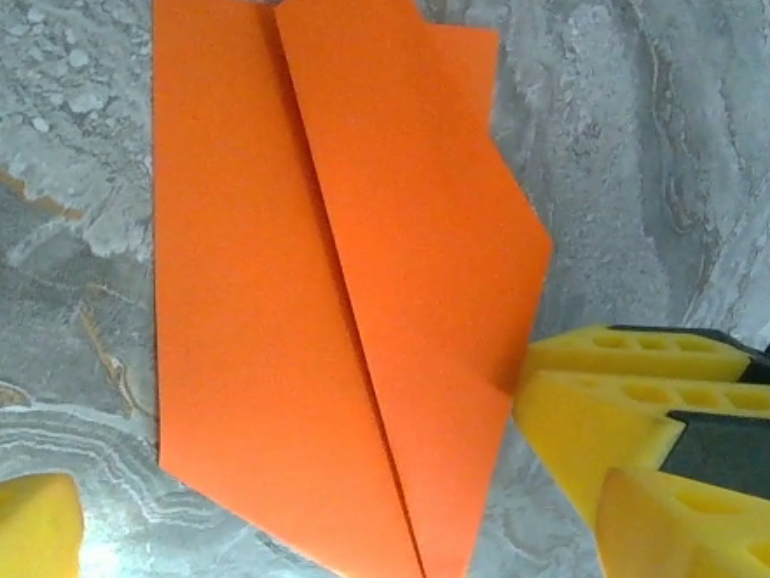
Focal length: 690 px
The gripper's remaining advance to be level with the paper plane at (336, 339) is 7.8 centimeters.
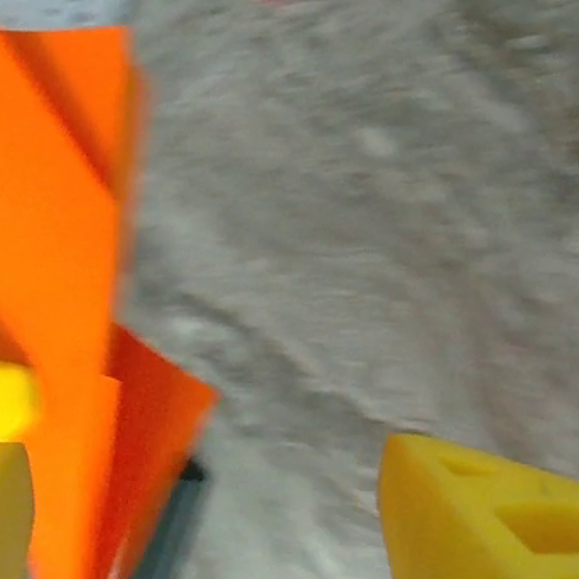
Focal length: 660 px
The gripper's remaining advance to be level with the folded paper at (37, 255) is 9.7 centimeters.
